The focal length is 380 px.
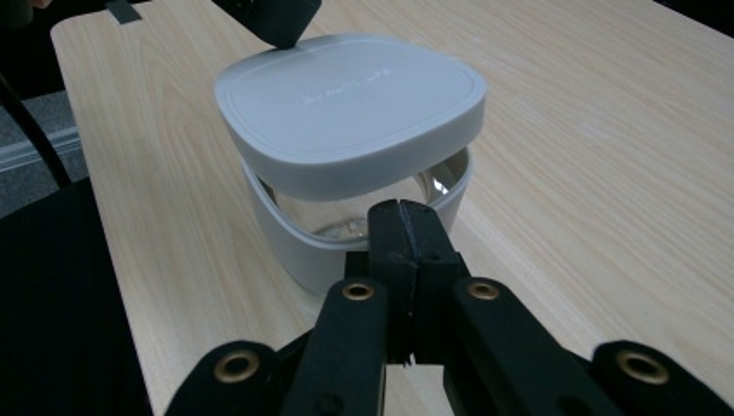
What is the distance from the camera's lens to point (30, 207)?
30.5cm

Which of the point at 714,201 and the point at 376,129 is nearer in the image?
the point at 376,129

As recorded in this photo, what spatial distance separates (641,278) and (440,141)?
0.20m

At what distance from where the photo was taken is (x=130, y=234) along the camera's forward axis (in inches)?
8.91

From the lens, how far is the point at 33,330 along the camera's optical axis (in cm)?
25.3

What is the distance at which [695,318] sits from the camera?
208 mm

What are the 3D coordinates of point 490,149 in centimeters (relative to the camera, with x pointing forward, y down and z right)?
(27.9, -4.3, 9.2)

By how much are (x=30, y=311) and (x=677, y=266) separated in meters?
0.43

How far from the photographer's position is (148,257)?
0.22 m

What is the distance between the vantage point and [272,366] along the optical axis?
0.06 meters

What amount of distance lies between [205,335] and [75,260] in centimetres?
16.5

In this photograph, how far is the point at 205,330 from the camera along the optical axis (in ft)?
0.64

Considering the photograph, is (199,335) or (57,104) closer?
(199,335)

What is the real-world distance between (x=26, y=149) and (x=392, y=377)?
1336 mm

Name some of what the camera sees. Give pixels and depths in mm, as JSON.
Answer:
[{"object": "container", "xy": [347, 174], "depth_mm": 84}]

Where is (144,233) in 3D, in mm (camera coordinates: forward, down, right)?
(227, 16, -134)

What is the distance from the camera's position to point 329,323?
6.4cm

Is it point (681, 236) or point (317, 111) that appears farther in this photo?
point (681, 236)
